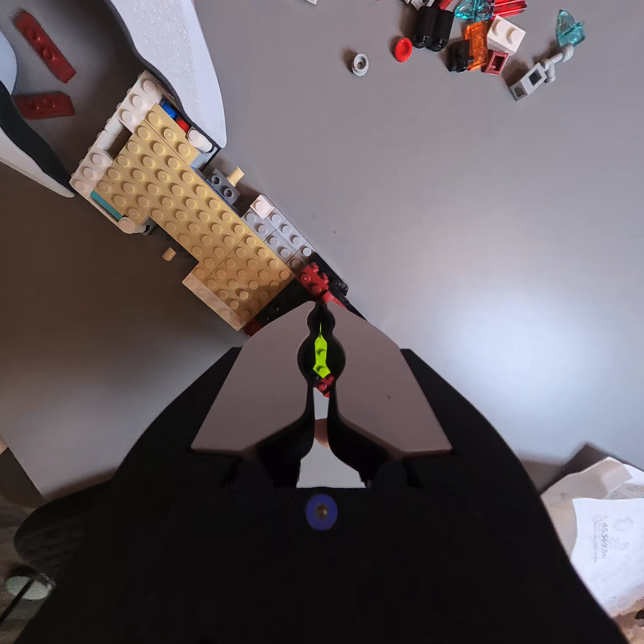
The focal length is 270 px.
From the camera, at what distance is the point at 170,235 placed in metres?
0.152

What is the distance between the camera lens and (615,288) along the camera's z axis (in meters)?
0.172

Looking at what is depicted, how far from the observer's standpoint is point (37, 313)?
6.79 inches

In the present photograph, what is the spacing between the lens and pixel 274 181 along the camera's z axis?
14.8 cm

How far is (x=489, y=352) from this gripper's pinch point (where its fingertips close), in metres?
0.128

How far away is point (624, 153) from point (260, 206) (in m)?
0.196

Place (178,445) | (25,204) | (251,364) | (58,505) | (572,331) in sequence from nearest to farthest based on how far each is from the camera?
(178,445)
(251,364)
(25,204)
(572,331)
(58,505)

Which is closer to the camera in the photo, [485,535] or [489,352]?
[485,535]

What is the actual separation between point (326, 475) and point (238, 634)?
0.209 meters

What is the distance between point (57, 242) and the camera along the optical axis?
15.7 cm

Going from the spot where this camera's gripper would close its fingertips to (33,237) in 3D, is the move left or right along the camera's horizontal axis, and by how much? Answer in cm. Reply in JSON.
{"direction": "left", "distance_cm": 16.7}

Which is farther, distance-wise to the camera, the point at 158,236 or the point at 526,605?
the point at 158,236

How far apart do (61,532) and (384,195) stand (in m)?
0.347

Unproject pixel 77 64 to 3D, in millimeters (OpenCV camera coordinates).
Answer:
(-117, -123, 129)

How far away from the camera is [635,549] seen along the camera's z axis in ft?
0.703

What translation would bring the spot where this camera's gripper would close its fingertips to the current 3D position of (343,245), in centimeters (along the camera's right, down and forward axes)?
(1.3, -3.7, 1.7)

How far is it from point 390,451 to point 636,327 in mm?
231

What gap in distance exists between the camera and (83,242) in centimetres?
15.8

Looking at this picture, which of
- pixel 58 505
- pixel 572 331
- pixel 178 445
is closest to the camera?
pixel 178 445

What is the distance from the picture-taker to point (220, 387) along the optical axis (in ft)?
0.262

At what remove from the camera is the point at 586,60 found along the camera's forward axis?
131 millimetres

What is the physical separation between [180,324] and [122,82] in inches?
5.00

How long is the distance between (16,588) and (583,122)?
261.5 cm

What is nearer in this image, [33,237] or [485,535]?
[485,535]

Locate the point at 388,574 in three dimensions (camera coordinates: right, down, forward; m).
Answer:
(0.010, 0.039, 0.042)

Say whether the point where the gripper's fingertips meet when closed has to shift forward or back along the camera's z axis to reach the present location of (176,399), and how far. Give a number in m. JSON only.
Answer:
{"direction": "back", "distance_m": 0.068}

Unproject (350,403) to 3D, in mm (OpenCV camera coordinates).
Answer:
(8, 23, 75)
